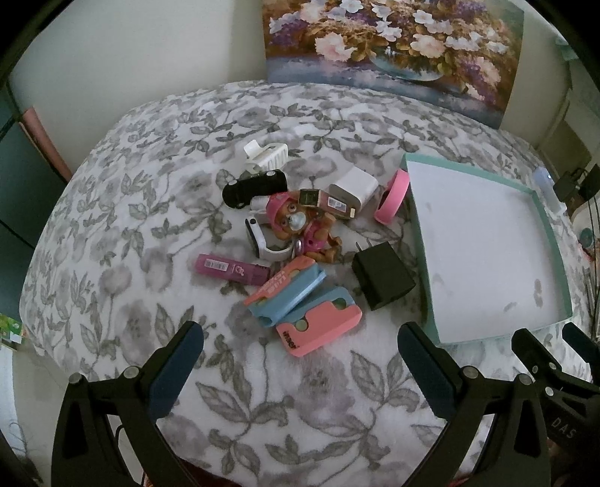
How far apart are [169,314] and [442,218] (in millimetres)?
330

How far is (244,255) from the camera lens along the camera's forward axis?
23.4cm

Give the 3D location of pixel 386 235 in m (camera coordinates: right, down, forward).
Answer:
(0.095, -0.024, 0.237)

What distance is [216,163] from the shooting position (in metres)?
0.293

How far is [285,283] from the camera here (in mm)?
188

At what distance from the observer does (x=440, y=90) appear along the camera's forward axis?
336 millimetres

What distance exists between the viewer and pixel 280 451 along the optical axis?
0.149 metres

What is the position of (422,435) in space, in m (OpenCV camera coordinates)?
(0.116, 0.167, 0.144)

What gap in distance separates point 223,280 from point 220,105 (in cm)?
38.8

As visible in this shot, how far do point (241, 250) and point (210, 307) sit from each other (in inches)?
2.67

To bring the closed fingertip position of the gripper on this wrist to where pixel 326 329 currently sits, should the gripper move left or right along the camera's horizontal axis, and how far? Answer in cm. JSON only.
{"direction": "right", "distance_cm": 2.3}

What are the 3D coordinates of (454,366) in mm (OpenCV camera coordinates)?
(60, 42, 66)

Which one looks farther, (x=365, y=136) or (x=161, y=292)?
(x=365, y=136)

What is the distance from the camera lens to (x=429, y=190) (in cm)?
25.8

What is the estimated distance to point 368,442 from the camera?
0.488 ft

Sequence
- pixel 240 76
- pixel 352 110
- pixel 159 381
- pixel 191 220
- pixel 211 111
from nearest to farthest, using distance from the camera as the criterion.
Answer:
1. pixel 159 381
2. pixel 191 220
3. pixel 352 110
4. pixel 211 111
5. pixel 240 76

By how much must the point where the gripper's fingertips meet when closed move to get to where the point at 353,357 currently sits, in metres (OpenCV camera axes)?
(0.048, 0.054, 0.056)

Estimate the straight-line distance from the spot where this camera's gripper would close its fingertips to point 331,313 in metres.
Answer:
0.063

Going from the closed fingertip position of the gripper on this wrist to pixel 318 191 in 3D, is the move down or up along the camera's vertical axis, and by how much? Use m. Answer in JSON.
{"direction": "up", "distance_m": 0.088}

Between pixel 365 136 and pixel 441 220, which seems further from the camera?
pixel 365 136

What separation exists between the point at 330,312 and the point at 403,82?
0.501 meters

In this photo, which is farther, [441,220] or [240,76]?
[240,76]

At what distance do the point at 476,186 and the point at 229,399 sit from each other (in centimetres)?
41.7

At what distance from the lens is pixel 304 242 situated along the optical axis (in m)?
0.208

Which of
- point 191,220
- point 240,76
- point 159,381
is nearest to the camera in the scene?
point 159,381

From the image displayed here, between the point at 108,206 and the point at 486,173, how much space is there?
60.5cm

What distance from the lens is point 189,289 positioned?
0.220 meters
